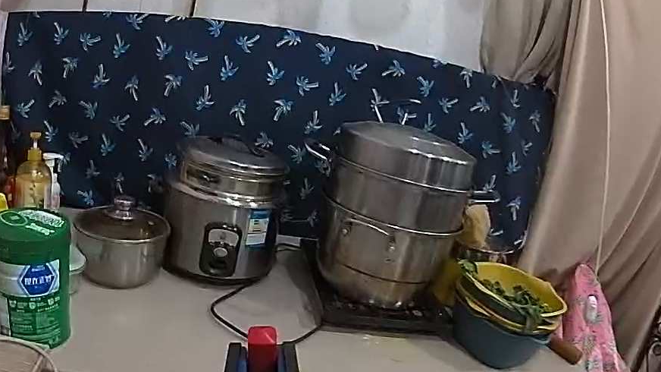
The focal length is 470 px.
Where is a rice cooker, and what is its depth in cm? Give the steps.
Location: (223, 184)
Edges: (165, 200), (278, 218)
Span in pixels = √((278 - 165)² + (218 - 200)²) = 114 px
True span ≈ 22.4 cm
Distance from the camera = focal length × true span / span in pixels = 470 × 22.4 / 114 = 92.4 cm
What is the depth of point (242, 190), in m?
0.869
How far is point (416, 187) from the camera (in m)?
0.769
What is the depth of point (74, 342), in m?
0.667
